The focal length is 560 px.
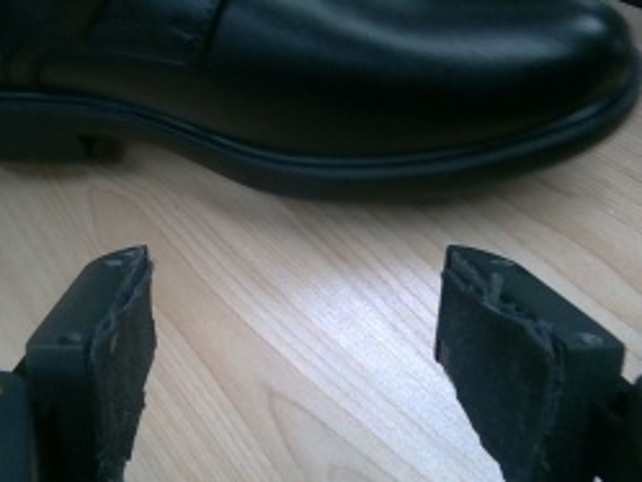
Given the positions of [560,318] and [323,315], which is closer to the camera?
[560,318]

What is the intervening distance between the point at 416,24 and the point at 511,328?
0.399 feet

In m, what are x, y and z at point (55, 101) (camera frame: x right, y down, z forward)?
(-0.097, -0.051, 0.196)

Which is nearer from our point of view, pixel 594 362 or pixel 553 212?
pixel 594 362

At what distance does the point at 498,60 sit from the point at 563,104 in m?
0.025

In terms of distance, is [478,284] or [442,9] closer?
[478,284]

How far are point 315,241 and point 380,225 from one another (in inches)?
0.98

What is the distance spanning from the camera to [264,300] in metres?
0.205

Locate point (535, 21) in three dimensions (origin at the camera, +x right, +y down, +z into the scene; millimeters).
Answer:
(62, -65, 176)

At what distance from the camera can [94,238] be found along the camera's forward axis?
0.752ft

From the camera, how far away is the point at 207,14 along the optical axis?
17.0cm

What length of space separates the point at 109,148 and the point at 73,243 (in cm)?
5.3

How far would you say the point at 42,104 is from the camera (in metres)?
0.198

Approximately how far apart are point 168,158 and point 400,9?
12.2 cm

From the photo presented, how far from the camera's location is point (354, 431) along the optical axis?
0.581ft

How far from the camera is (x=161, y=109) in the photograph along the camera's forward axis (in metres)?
0.195

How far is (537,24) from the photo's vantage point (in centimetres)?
17.6

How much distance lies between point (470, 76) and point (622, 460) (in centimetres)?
12.7

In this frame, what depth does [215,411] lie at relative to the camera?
185 millimetres

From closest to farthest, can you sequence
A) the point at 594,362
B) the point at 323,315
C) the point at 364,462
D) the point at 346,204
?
the point at 594,362 < the point at 364,462 < the point at 323,315 < the point at 346,204

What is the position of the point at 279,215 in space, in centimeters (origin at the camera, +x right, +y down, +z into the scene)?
(-1.7, -1.0, 22.5)

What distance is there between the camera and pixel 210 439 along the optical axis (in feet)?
0.589

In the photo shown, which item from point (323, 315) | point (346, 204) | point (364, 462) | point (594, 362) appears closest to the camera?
point (594, 362)
